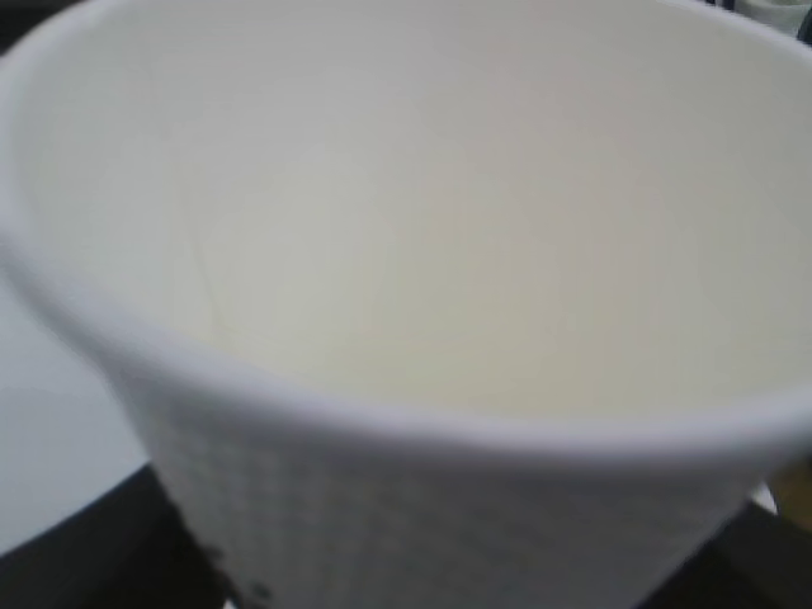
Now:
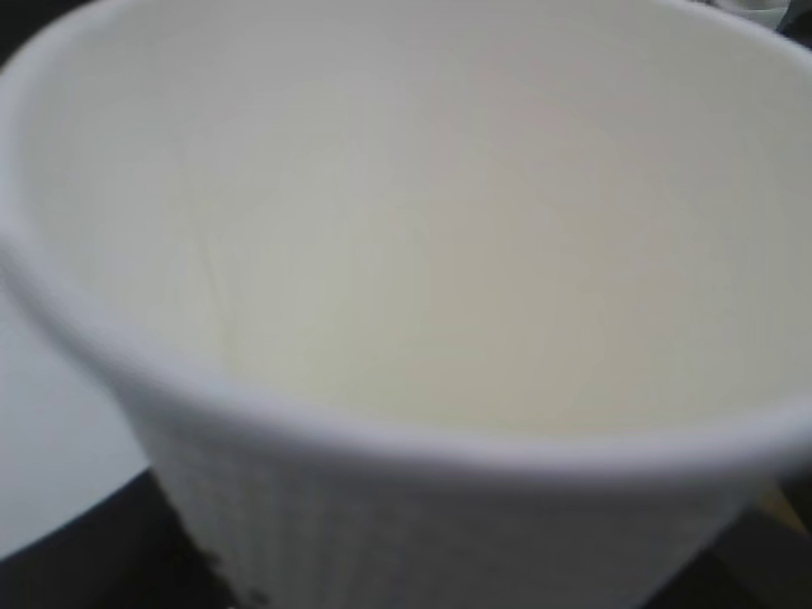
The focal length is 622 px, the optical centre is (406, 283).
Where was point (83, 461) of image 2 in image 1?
[69, 405]
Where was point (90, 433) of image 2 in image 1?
[79, 377]
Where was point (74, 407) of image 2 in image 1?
[63, 351]
